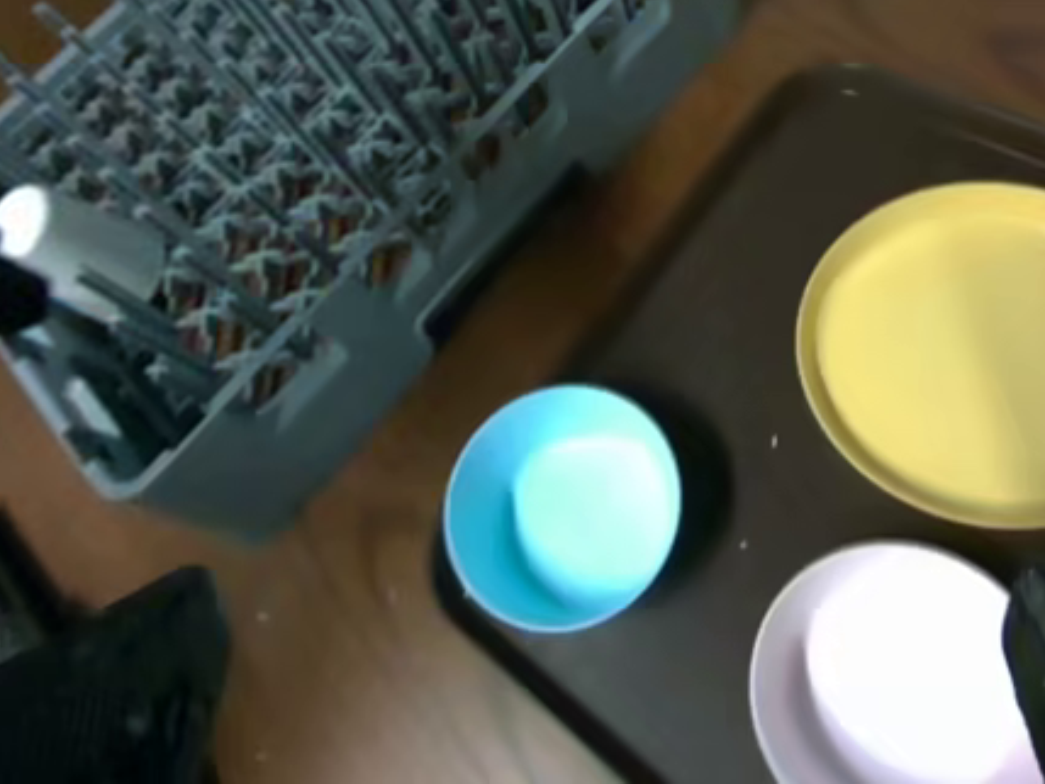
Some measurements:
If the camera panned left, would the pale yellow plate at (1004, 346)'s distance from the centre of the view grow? Yes
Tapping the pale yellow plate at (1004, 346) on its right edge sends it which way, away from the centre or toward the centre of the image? Toward the centre
